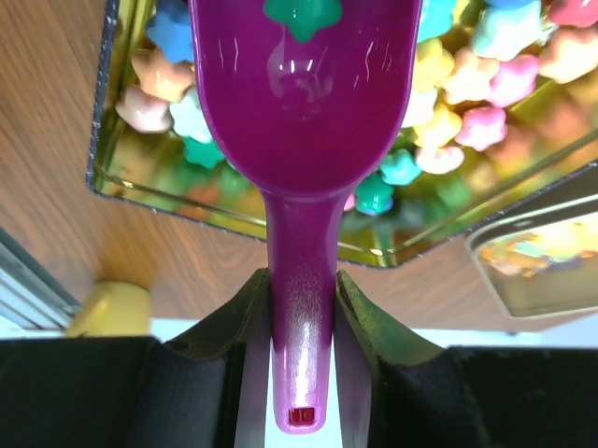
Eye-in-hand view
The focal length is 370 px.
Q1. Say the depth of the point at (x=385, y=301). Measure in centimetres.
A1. 45.8

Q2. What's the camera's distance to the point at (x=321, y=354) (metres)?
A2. 0.127

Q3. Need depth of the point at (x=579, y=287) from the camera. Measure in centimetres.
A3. 30.7

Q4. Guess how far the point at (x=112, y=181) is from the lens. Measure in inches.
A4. 6.1

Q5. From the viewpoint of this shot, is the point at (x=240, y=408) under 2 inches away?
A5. No

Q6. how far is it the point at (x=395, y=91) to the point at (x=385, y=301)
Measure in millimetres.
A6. 381

